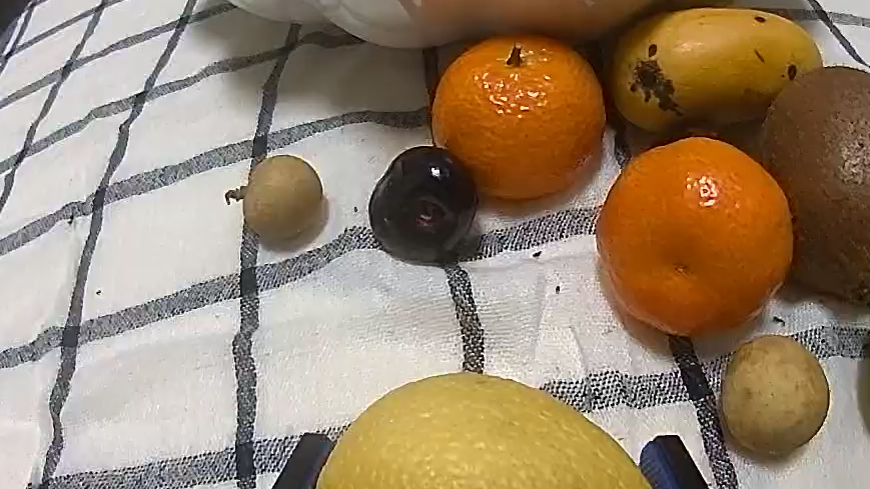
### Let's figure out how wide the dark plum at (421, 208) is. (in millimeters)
About 26 mm, judging by the image.

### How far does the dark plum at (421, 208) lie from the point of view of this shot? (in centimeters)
Its depth is about 15.2 cm.

